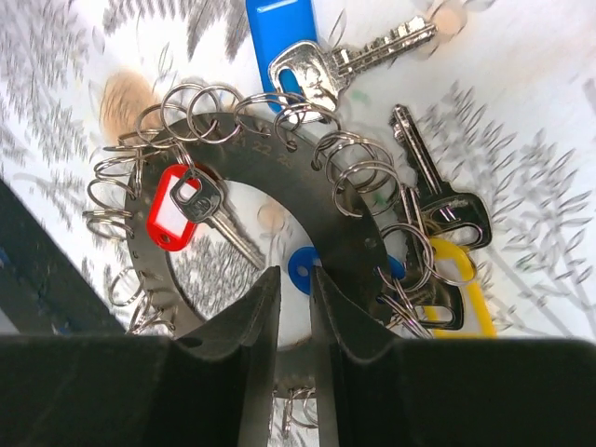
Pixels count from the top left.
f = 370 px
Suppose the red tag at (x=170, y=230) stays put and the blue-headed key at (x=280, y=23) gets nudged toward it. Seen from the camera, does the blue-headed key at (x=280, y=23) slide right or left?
left

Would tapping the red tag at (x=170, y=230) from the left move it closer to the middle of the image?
yes

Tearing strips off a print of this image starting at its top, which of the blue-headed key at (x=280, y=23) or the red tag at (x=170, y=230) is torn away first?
the blue-headed key

